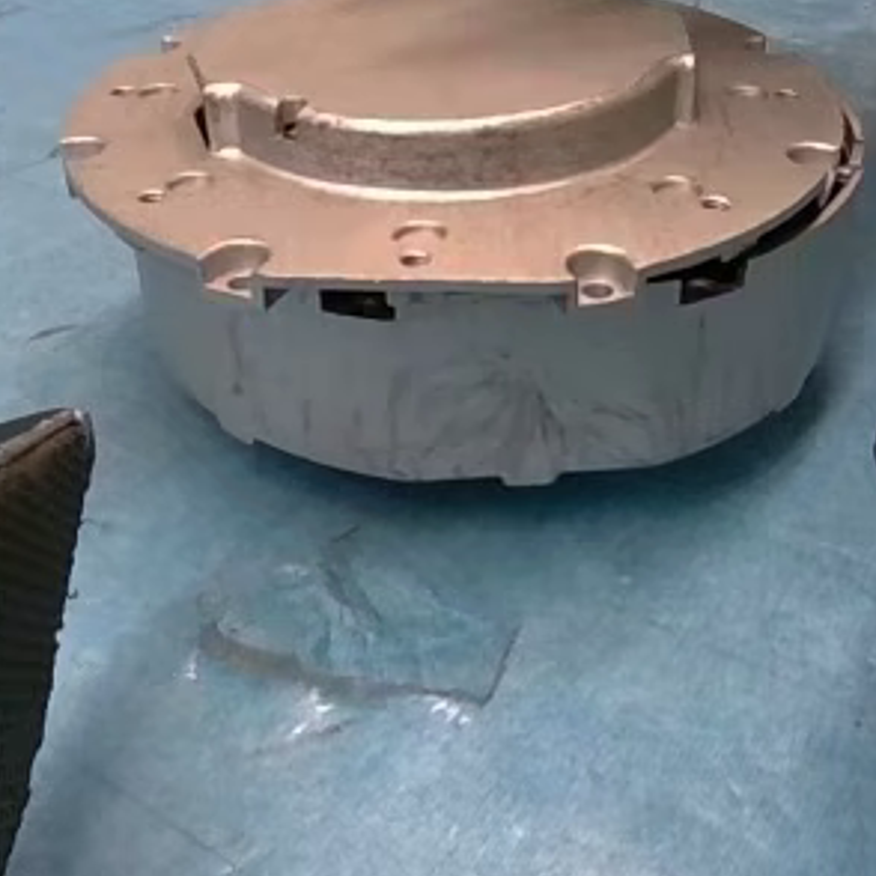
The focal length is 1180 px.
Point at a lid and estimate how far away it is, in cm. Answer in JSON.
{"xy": [466, 96], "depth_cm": 13.3}
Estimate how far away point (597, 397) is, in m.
0.12
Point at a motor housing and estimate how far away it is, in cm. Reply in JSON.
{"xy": [478, 356], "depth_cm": 11.9}
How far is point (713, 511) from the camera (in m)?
0.14
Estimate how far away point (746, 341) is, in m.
0.13
